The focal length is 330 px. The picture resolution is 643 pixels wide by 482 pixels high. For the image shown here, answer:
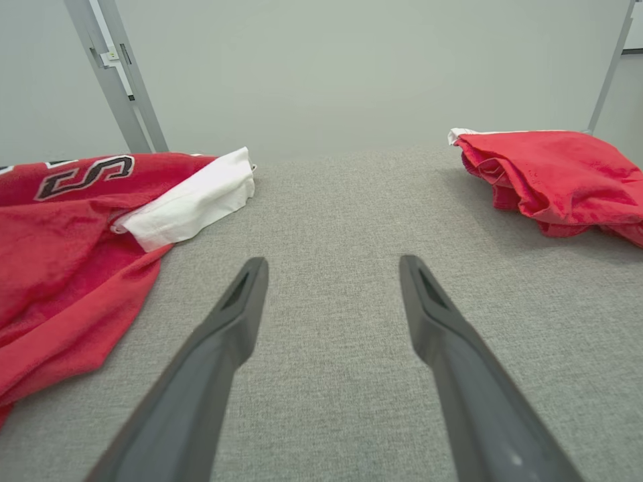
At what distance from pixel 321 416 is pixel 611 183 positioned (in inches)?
10.15

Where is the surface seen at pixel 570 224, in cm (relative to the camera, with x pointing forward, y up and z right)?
(23.9, 1.2, 18.3)

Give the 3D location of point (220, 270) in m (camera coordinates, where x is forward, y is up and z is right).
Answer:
(0.249, -0.022, -0.077)

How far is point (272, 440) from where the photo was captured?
159mm

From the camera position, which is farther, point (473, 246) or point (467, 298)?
point (473, 246)

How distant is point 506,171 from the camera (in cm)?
23.6

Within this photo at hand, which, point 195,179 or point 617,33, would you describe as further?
point 617,33

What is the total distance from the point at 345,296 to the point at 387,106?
0.588 m

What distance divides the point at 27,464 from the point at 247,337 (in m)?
0.170

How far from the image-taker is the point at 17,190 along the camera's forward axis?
22.9 centimetres

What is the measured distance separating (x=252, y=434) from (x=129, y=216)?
0.630 feet

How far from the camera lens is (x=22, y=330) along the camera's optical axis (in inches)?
7.51

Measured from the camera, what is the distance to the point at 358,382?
0.581 ft

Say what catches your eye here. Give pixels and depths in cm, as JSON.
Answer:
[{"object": "garment", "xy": [14, 267], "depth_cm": 20.4}]

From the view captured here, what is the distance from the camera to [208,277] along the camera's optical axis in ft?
0.801

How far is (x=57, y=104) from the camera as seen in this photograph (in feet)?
2.069

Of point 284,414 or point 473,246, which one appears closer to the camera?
point 284,414

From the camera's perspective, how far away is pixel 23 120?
64.0 centimetres
